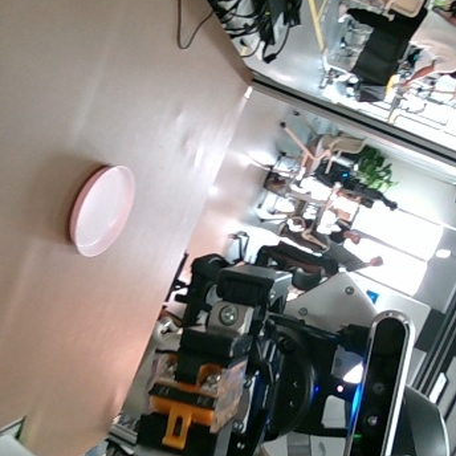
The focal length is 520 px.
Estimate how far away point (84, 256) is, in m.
1.01
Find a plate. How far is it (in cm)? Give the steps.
Location: (101, 210)
Endpoints: (83, 255), (119, 166)
Apparent span = sqrt((119 - 83)^2 + (255 - 166)^2) = 96 px
Actual span: about 18.5 cm
Depth = focal length * actual span / apparent span = 520 * 18.5 / 96 = 100.2 cm
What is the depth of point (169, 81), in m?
1.04
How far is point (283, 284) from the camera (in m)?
0.31
